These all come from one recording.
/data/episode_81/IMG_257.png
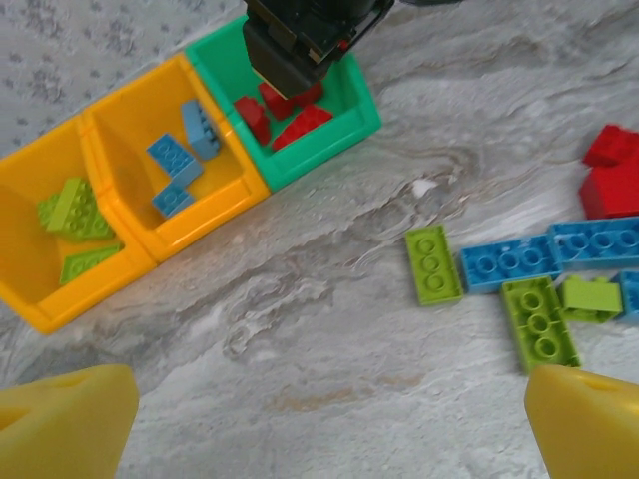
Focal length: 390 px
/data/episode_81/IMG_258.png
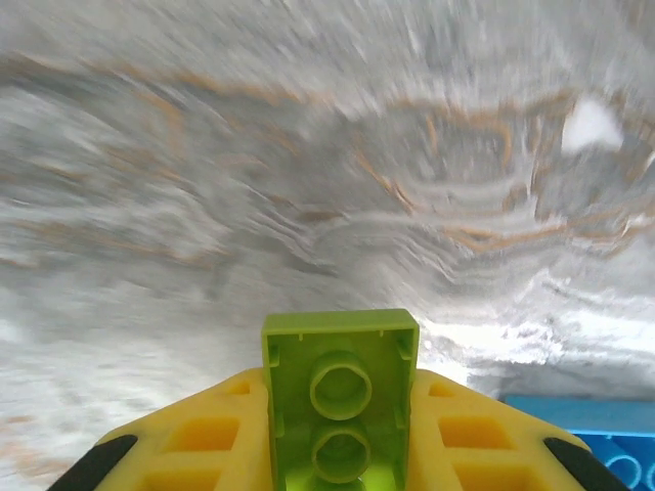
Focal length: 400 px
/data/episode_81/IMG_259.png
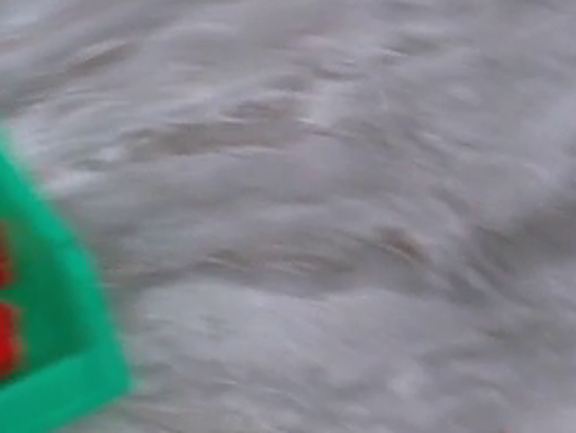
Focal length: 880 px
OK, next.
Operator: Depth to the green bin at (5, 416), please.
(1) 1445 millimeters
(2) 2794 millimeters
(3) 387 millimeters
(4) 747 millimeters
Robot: 3
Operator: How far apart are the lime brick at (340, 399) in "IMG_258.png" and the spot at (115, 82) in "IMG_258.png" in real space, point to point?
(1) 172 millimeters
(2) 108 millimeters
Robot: 2
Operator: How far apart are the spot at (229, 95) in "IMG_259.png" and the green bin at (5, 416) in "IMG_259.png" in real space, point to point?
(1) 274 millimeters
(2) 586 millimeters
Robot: 1
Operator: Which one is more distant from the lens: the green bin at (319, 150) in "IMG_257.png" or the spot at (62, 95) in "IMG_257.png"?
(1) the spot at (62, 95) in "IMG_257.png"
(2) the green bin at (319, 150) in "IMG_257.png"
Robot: 1
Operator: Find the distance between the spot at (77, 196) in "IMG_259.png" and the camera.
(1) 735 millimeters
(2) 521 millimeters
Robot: 2
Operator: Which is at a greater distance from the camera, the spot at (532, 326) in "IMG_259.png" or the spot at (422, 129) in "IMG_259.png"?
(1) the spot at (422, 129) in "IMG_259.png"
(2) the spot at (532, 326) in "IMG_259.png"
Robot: 1
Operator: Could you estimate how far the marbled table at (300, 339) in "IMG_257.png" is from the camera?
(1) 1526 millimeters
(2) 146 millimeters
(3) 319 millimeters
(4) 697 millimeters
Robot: 3
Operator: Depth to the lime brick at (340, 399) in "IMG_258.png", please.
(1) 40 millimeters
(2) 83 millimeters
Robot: 2
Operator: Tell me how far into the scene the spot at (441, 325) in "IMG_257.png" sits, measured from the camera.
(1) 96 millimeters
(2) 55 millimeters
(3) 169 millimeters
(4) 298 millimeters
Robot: 4
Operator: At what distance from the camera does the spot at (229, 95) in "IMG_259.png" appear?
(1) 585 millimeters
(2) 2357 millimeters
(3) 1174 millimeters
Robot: 1
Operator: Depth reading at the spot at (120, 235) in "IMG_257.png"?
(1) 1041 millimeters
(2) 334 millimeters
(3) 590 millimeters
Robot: 2
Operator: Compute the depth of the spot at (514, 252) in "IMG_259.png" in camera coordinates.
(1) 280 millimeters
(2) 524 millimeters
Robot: 2
